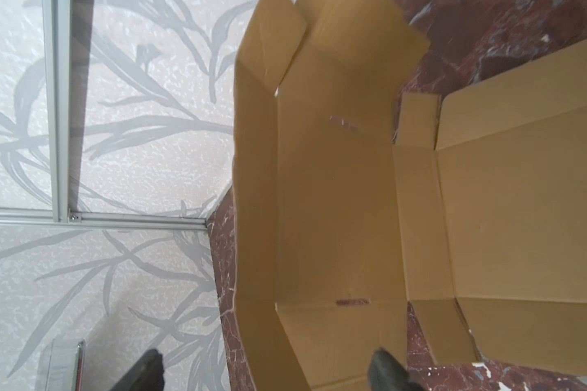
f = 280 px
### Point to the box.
column 517, row 191

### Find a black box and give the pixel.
I'd need a view that shows the black box, and this one doesn't.

